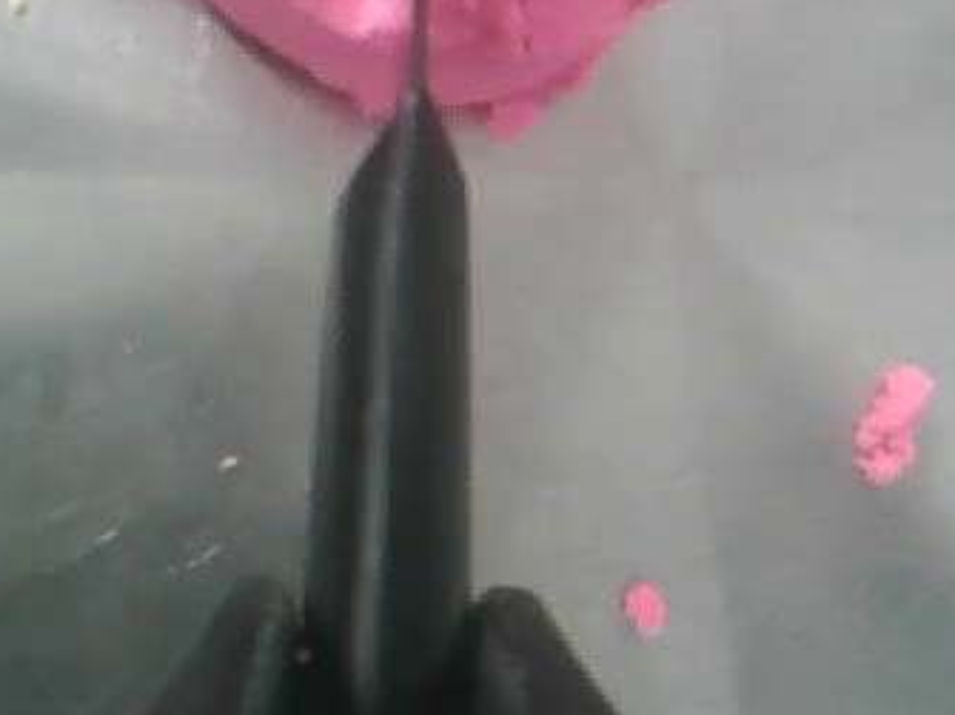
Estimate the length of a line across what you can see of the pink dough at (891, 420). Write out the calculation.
Real span ≈ 1.6 cm
Endpoints: (875, 485), (906, 366)
Span in pixels = √((906 - 875)² + (485 - 366)²) = 123 px
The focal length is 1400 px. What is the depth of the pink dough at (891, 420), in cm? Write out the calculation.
Distance from the camera = focal length × real span / span in pixels = 1400 × 1.6 / 123 = 18.2 cm
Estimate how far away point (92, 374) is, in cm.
16.1
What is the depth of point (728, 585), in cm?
17.7
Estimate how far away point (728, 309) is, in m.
0.180
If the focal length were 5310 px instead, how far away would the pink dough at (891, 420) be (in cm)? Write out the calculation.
Distance from the camera = focal length × real span / span in pixels = 5310 × 1.6 / 123 = 69.1 cm
